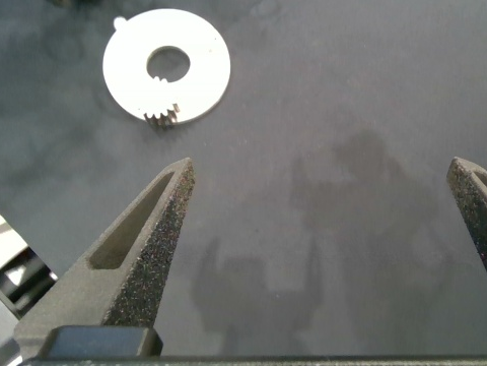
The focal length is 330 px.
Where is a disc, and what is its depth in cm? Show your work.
Location: (205, 70)
Edge pixels: (105, 79), (228, 54)
Size in the image = sqrt((228 - 105)^2 + (79 - 54)^2) = 126 px
Actual size ≈ 13.7 cm
Depth = focal length * actual size / size in the image = 330 * 13.7 / 126 = 35.9 cm
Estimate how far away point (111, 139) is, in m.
0.354
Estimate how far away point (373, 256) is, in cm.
36.2
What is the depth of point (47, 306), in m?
0.069
